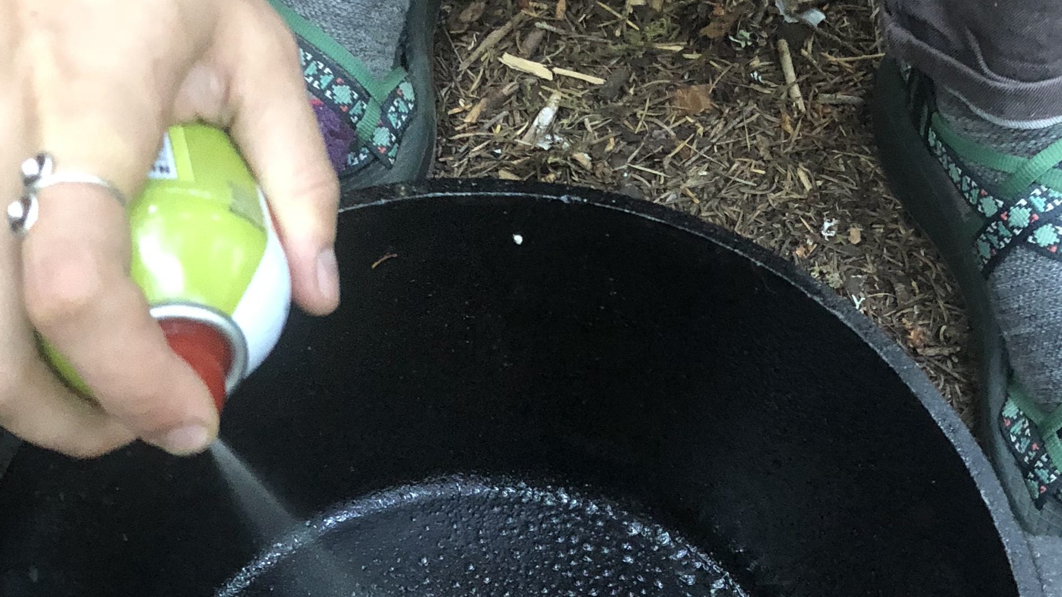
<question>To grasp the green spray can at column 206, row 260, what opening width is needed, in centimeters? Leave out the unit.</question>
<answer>6.2</answer>
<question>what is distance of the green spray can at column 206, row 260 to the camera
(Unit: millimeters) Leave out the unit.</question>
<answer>445</answer>
